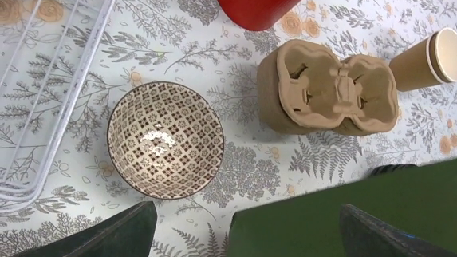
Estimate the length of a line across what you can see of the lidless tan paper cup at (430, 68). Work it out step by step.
True size: about 7.3 cm
Edges: (422, 42), (436, 85)
Size in pixels = sqrt((436 - 422)^2 + (85 - 42)^2) = 45 px
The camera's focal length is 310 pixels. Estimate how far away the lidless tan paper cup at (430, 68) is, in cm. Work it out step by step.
Distance from the camera = focal length * true size / size in pixels = 310 * 7.3 / 45 = 50.3 cm
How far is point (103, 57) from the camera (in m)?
0.340
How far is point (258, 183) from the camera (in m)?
0.425
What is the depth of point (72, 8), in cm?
32.3
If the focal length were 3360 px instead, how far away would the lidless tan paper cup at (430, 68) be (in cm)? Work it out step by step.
Distance from the camera = focal length * true size / size in pixels = 3360 * 7.3 / 45 = 545.1 cm
